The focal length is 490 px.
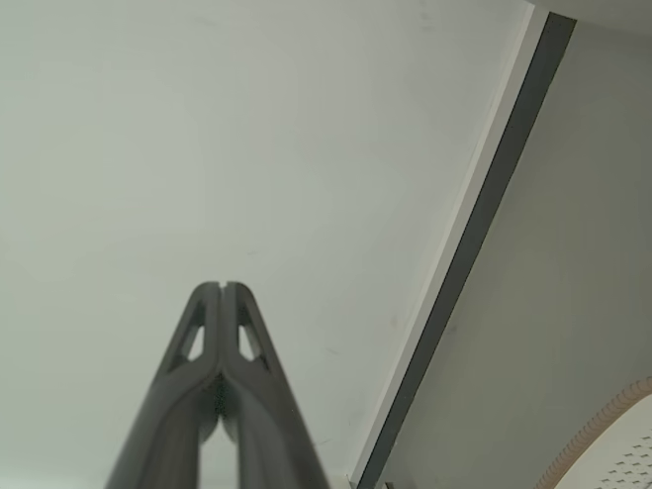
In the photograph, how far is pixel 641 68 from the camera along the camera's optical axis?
610 mm

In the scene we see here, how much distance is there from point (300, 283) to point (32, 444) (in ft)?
2.09

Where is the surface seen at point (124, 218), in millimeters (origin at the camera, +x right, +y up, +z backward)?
(-296, 40, -678)

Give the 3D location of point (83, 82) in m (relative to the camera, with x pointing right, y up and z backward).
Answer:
(-0.304, 0.206, -0.574)

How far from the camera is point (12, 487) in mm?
910

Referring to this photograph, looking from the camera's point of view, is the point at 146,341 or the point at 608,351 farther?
the point at 146,341

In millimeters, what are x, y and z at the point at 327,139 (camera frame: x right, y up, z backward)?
(-1, 146, -696)

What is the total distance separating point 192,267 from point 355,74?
14.42 inches

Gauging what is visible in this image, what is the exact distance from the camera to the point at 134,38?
0.57 m

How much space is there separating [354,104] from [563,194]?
0.30 metres

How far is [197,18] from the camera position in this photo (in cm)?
57.7

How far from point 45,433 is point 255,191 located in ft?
2.12

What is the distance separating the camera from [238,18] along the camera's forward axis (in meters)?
0.59

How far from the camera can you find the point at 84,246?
0.68m

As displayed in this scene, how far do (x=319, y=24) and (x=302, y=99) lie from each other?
0.09 meters

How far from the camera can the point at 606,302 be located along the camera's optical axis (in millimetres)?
632

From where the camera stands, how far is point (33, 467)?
0.89m

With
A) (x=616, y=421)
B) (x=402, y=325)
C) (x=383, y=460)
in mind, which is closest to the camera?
(x=616, y=421)

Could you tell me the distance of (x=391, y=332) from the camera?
91.3 cm

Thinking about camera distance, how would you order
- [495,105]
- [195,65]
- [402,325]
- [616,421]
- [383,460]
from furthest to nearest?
[383,460] → [402,325] → [495,105] → [195,65] → [616,421]

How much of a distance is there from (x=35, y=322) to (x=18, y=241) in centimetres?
15.6

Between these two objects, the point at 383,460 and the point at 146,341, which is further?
the point at 383,460

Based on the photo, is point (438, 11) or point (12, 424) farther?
point (12, 424)
